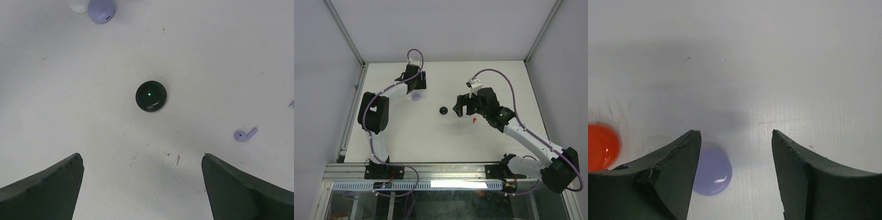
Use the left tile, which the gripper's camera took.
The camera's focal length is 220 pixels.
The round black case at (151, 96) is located 191 millimeters from the end effector's fingertips.
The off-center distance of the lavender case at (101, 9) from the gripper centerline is 76 millimeters left.
